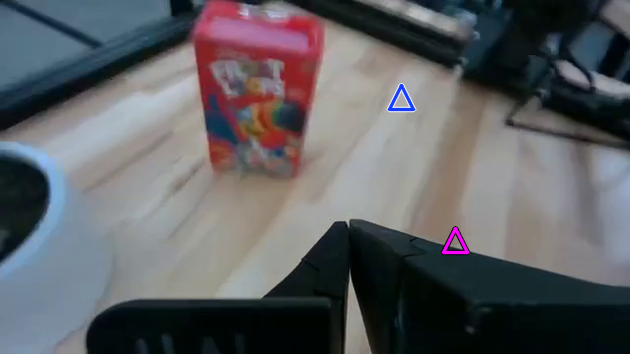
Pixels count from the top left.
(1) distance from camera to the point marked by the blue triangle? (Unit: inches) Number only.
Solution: 15.3
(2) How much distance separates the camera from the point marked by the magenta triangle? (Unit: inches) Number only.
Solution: 10.4
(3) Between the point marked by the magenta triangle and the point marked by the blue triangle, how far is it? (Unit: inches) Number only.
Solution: 7.7
